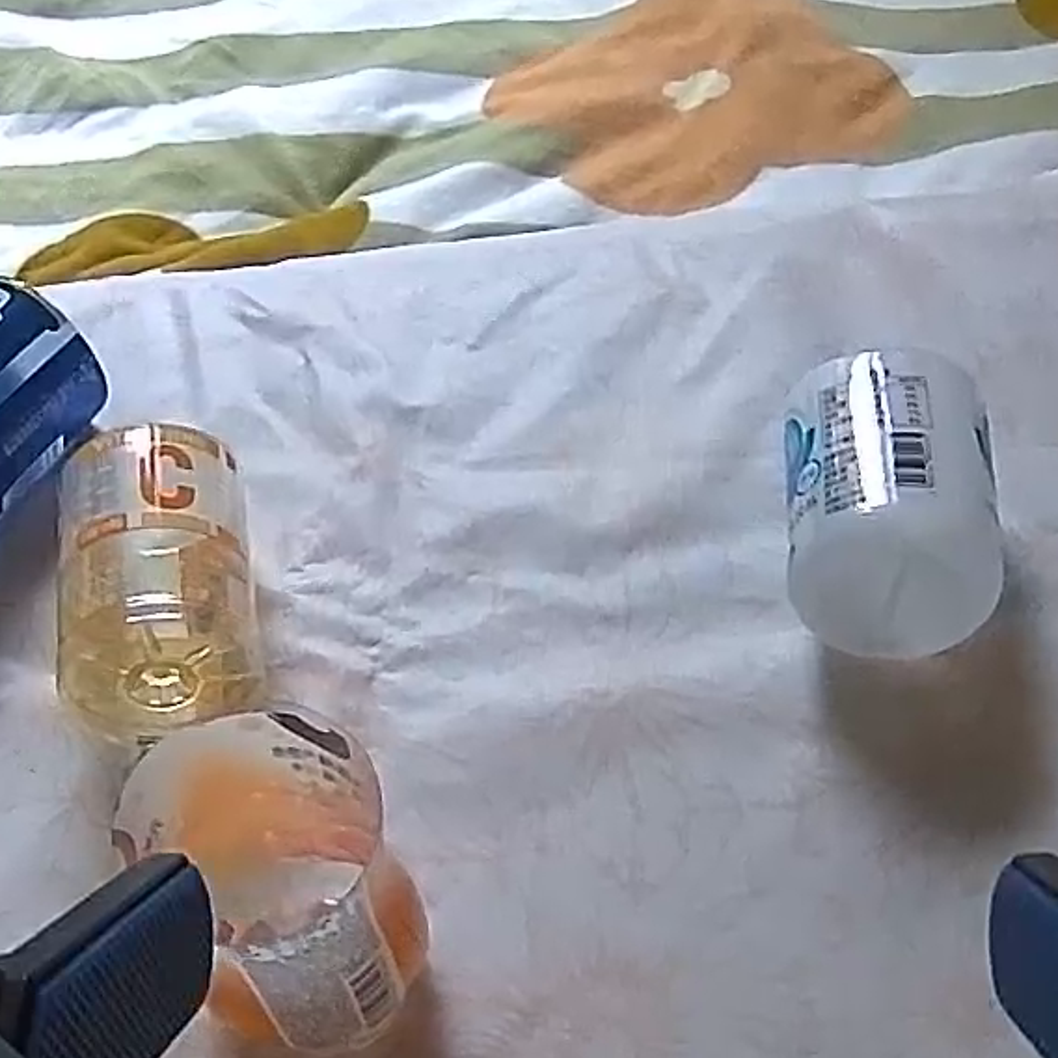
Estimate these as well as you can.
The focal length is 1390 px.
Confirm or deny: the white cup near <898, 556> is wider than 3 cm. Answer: yes
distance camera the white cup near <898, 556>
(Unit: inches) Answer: approx. 14.3 in
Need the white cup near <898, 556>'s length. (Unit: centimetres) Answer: approx. 8.7 cm
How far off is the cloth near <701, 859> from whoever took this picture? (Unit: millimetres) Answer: approx. 358 mm
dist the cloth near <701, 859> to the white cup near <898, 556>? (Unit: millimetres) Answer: approx. 96 mm
